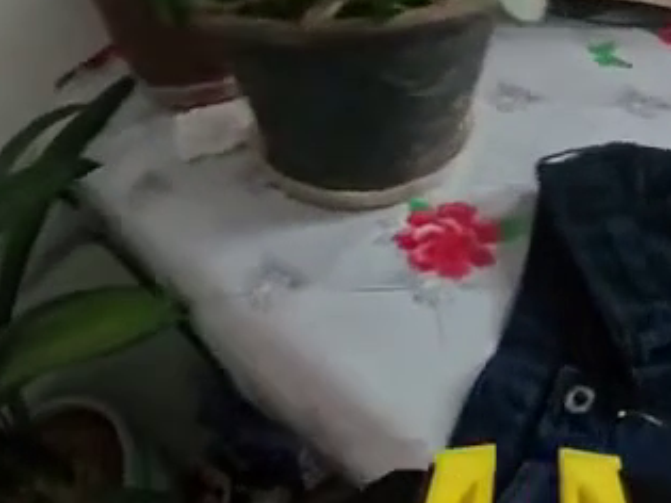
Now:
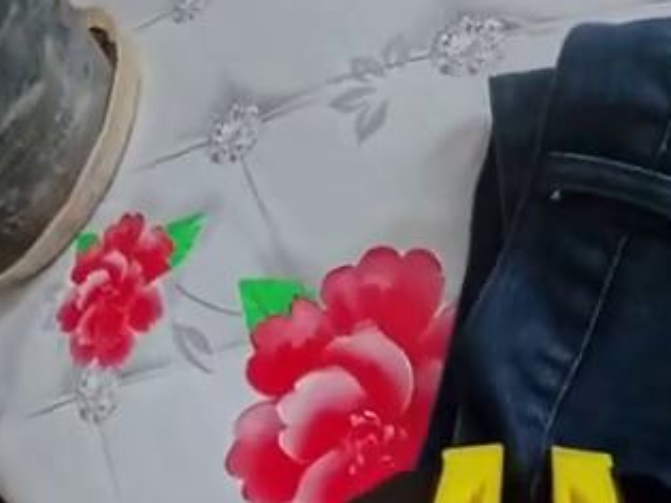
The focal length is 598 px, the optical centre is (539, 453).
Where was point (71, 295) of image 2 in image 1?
[401, 232]
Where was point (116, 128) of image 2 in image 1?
[458, 152]
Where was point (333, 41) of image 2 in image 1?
hidden
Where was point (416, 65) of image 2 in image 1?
hidden
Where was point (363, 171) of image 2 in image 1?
hidden
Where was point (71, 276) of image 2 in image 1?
[400, 221]
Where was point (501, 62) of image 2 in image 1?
out of view
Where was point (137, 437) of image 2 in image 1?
[463, 324]
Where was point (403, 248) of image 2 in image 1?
hidden
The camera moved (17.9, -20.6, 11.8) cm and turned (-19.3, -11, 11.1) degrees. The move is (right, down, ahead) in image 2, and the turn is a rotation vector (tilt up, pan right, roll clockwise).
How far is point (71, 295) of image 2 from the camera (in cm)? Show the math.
Match in image 1: (401, 232)
Lens distortion: too large to triangulate
Estimated depth ≈ 25.7 cm
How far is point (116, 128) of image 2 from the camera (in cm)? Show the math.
Match in image 1: (458, 152)
Lens distortion: too large to triangulate
Estimated depth ≈ 24.7 cm
